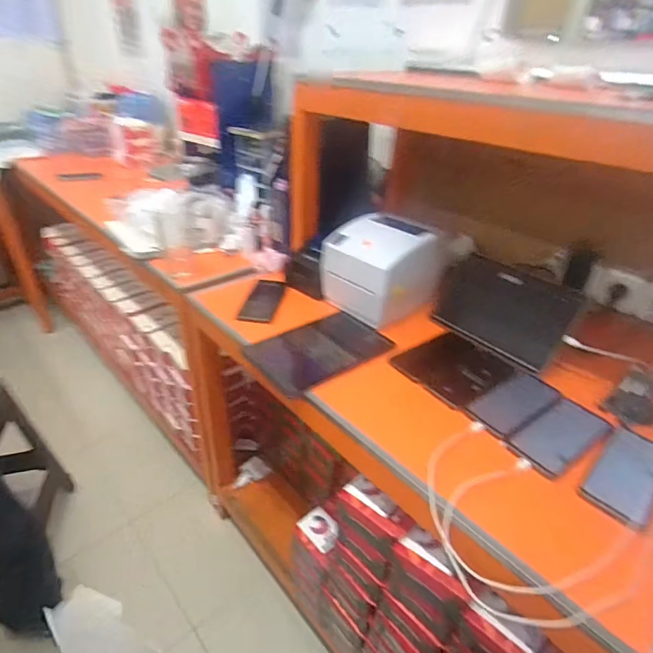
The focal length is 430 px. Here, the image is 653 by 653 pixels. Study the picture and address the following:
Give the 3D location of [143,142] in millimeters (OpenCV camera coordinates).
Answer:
(-756, -759, 1773)

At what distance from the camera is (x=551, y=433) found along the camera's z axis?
0.63m

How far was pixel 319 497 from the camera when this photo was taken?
109.8 centimetres

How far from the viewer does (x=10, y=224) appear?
1.95 metres

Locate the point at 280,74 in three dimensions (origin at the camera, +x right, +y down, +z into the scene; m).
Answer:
(-0.156, -0.852, 1.457)

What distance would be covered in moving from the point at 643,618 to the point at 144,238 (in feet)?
3.97

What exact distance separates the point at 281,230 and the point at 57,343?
1480mm

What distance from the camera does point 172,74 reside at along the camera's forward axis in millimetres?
1288

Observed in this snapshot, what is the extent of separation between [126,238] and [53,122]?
1343 mm

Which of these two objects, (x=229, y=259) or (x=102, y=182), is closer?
(x=229, y=259)

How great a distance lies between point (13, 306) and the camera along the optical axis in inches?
83.60

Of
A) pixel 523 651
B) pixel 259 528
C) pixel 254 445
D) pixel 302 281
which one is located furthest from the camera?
pixel 254 445

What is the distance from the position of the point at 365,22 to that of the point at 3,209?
1.74m

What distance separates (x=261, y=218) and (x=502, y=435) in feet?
3.22

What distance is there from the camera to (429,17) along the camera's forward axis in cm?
111.0

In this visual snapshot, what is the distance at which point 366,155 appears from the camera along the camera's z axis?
1141 millimetres

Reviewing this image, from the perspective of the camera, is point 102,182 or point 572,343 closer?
point 572,343

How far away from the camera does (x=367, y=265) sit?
82.2 cm

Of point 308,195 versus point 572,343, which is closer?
point 572,343

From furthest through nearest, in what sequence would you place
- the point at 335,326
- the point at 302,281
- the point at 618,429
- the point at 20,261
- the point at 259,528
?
1. the point at 20,261
2. the point at 259,528
3. the point at 302,281
4. the point at 335,326
5. the point at 618,429

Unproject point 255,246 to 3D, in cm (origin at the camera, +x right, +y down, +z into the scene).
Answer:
(-18.9, -21.4, 115.0)

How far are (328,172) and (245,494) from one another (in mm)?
957

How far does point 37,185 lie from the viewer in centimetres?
172.3
